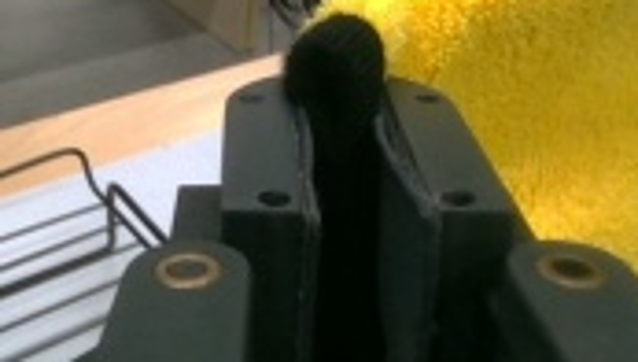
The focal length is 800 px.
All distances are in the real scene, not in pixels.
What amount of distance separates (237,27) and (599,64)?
1.744 m

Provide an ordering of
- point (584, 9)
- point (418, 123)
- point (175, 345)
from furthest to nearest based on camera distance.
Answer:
point (584, 9), point (418, 123), point (175, 345)

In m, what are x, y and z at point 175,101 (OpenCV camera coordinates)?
(-0.105, -0.058, 0.572)

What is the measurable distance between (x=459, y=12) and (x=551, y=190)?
0.048 metres

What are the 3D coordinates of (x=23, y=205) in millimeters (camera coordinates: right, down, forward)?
(-164, 13, 437)

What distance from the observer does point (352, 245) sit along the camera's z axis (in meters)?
0.095

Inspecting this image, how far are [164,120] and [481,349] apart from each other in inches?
19.36

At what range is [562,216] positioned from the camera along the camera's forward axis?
0.516 ft

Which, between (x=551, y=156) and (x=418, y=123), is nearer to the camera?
(x=418, y=123)

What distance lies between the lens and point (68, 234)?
42.3cm

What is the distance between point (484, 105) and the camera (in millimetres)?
135

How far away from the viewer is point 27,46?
1812 mm

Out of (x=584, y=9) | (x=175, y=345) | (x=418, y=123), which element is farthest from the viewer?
(x=584, y=9)

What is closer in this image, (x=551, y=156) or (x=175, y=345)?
(x=175, y=345)

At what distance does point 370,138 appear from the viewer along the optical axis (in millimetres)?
96

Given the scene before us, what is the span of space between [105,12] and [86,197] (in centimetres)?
165.9

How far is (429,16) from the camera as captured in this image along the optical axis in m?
0.119

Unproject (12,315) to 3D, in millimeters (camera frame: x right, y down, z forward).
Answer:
(-144, 63, 374)

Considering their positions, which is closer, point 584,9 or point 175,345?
point 175,345

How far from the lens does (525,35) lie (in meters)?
0.139

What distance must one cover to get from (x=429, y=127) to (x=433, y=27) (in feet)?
0.105

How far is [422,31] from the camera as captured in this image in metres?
0.119
